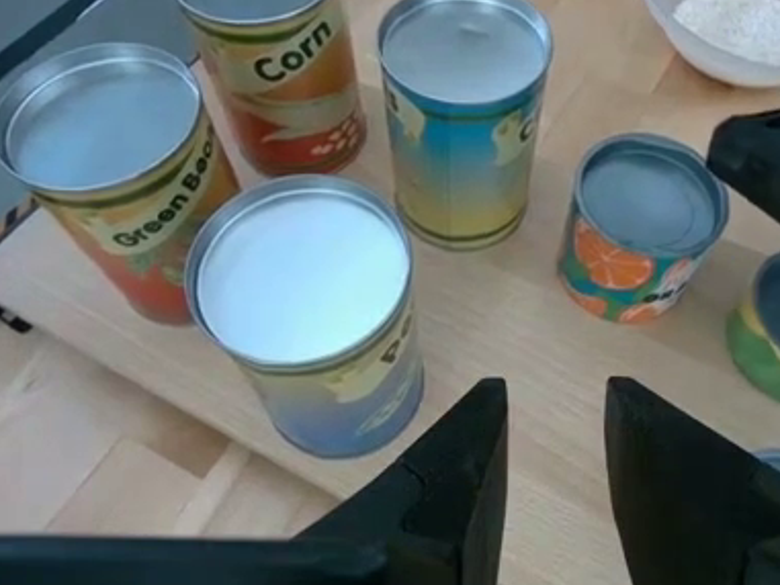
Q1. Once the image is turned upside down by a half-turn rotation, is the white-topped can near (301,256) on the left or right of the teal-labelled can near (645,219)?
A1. right

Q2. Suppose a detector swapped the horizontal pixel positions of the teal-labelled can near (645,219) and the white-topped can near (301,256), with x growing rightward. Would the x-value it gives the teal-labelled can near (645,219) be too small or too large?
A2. too small

